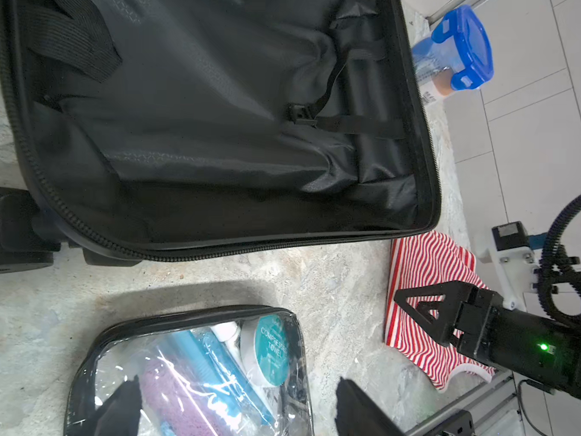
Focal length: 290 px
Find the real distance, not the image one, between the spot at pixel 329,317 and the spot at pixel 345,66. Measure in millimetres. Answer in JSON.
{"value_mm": 266}
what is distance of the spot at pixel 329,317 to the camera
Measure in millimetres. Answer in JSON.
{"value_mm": 347}
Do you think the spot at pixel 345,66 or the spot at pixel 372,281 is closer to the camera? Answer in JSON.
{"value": "spot at pixel 345,66"}
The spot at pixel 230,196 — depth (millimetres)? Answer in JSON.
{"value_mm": 260}
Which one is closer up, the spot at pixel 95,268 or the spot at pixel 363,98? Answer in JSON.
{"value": "spot at pixel 95,268"}
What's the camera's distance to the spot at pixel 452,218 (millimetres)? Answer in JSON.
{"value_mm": 612}
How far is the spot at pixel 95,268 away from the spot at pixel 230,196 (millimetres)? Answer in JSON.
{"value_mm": 125}
